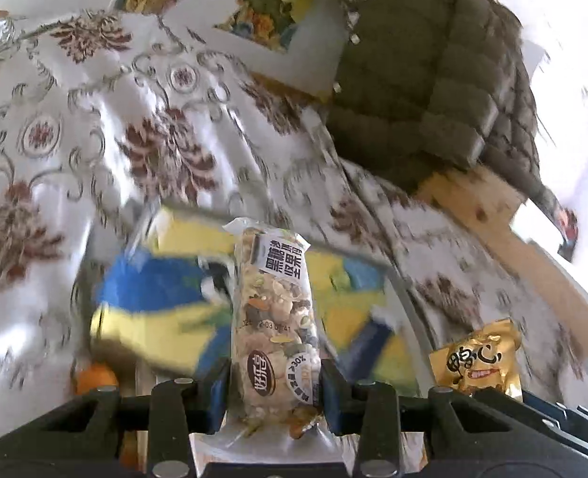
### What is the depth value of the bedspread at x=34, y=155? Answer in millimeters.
approximately 350 millimeters

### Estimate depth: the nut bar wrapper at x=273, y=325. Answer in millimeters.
approximately 146 millimeters

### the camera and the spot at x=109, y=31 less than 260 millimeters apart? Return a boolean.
false

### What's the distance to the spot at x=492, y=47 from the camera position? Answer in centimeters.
approximately 63 centimeters

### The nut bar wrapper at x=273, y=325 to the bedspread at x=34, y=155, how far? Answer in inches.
approximately 16 inches

